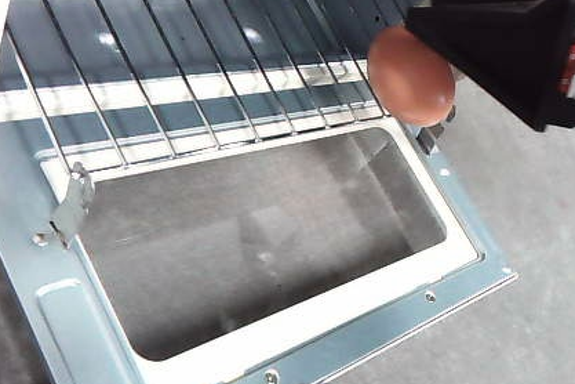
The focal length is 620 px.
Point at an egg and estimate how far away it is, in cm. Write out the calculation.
Position in the image: (411, 73)
Opposite edges: (372, 41), (447, 116)
Span in pixels = √((447 - 372)² + (116 - 41)²) = 106 px
Actual span ≈ 5.6 cm
Depth = focal length × actual span / span in pixels = 620 × 5.6 / 106 = 32.8 cm
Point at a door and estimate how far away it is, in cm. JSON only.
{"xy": [277, 332], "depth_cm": 30.2}
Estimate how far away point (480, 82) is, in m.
0.299
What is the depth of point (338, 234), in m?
0.408
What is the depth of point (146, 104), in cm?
31.3
